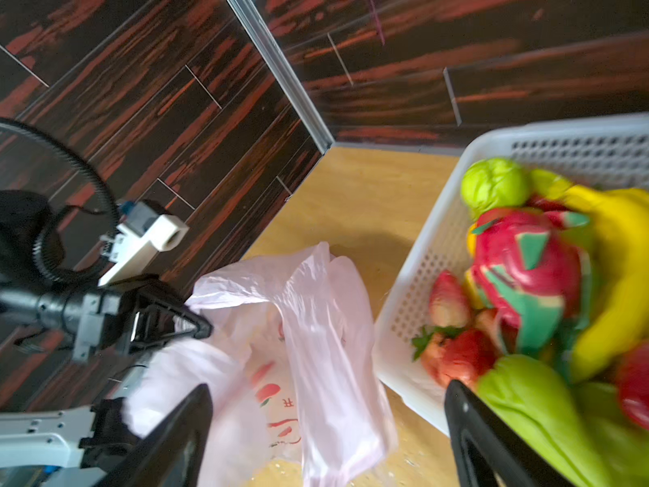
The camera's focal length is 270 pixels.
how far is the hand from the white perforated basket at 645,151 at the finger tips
41.5 centimetres

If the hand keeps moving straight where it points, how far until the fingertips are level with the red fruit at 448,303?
18.2 centimetres

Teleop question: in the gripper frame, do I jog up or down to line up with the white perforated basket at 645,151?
Up

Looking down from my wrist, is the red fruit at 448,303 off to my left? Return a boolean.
False

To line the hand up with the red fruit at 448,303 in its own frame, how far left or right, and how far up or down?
14.2 centimetres right / 11.1 centimetres down

